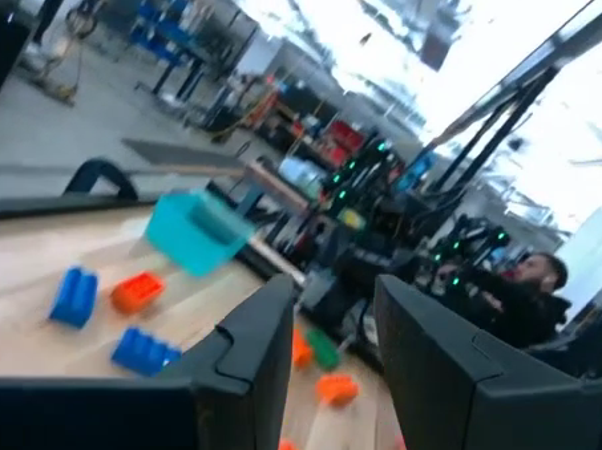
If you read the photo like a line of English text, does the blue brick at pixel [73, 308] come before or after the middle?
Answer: before
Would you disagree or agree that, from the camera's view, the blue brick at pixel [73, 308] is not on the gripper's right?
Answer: agree
